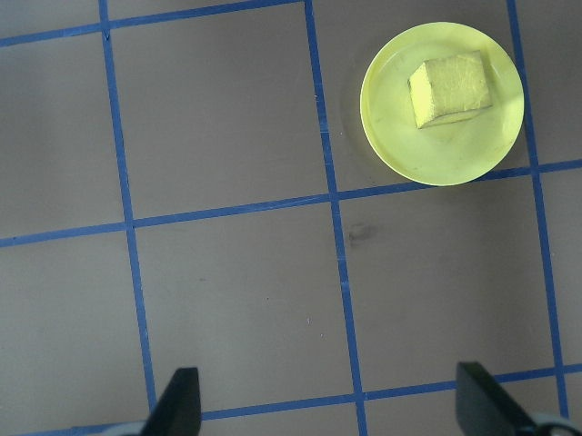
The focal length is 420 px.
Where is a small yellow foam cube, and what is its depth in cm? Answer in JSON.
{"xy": [449, 90], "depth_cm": 44.8}
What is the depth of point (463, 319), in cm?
49.9
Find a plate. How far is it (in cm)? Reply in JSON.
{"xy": [453, 153], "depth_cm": 49.2}
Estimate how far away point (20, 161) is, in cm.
50.1
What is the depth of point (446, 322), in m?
0.499
